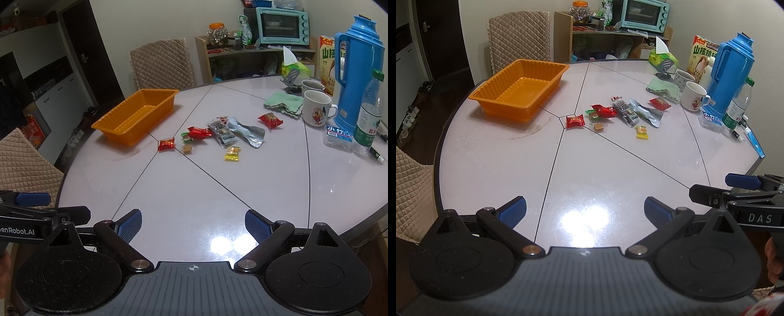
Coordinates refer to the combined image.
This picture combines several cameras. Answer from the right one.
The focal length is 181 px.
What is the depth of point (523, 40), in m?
1.007
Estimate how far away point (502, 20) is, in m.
0.848
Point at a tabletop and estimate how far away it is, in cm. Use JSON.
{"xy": [614, 175], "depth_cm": 37.2}
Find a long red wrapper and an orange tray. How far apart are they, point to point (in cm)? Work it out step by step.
Long red wrapper: pixel (604, 111), depth ~ 45.3 cm
Orange tray: pixel (502, 103), depth ~ 39.3 cm
Offset in the image plane ~ 24.7 cm
Depth offset = 45.3 - 39.3 = 6.0 cm
Straight-line distance = sqrt(offset in the image plane**2 + depth offset**2) = sqrt(24.7**2 + 6.0**2) = 25.4 cm
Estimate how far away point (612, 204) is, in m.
0.329
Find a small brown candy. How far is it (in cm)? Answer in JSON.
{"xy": [599, 126], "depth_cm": 44.3}
